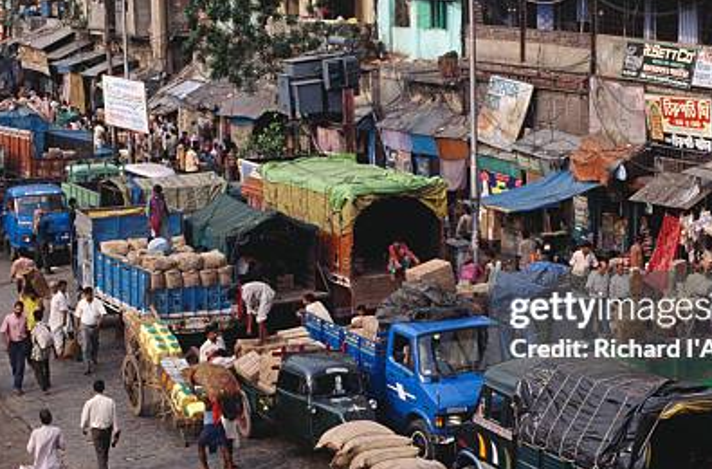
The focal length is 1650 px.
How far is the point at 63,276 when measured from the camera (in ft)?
117

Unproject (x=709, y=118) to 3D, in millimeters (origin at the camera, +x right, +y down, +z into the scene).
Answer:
(6492, -2135, 30074)

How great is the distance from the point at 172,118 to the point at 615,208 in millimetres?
25030

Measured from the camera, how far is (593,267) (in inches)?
1123

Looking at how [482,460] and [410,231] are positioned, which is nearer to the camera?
[482,460]

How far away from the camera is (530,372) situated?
58.7ft

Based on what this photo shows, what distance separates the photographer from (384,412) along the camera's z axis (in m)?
21.5

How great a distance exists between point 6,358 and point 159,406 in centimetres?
557

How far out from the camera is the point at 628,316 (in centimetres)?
2567

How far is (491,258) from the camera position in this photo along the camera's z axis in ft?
105

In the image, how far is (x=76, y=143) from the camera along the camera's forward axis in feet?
149

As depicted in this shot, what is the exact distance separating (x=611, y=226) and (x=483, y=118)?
6.24 metres

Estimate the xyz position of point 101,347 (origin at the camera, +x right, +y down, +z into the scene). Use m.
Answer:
(-4.46, 1.98, 29.03)

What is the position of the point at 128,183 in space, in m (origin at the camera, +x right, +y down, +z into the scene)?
(-4.79, -1.08, 34.78)

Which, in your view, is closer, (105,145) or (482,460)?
(482,460)

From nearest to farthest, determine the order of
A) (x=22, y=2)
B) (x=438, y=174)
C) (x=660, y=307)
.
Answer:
(x=660, y=307) → (x=438, y=174) → (x=22, y=2)

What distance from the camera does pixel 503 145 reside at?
36.4 metres

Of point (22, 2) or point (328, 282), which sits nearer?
point (328, 282)

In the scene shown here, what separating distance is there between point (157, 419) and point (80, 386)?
253 centimetres

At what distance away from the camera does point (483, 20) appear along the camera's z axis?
38.6 metres

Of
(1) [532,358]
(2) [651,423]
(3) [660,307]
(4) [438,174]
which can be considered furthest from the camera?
(4) [438,174]

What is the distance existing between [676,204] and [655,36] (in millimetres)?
4324

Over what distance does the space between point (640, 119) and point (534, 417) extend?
1569cm
